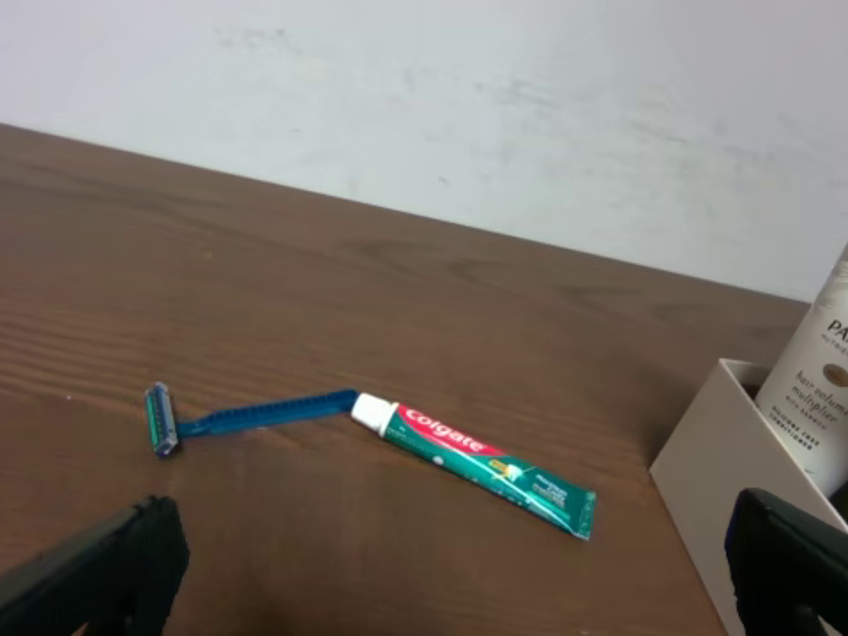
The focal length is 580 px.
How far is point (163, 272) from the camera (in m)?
0.42
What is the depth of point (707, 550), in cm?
29.9
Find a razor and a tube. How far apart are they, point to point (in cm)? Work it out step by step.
Razor: pixel (255, 416), depth ≈ 31.9 cm
Tube: pixel (476, 460), depth ≈ 31.6 cm
Difference in the image plane ≈ 12.5 cm
Depth difference = 31.9 − 31.6 = 0.3 cm
Distance = √(difference in the image plane² + depth difference²) = √(12.5² + 0.3²) = 12.5 cm
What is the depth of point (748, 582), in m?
0.09
